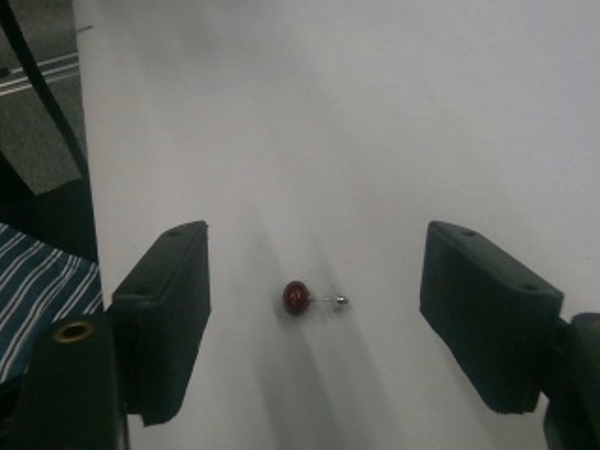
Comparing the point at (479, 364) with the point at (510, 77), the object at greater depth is the point at (510, 77).
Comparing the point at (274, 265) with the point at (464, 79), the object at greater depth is the point at (464, 79).
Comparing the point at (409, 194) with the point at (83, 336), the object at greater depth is the point at (409, 194).
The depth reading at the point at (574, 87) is 18.0 centimeters.
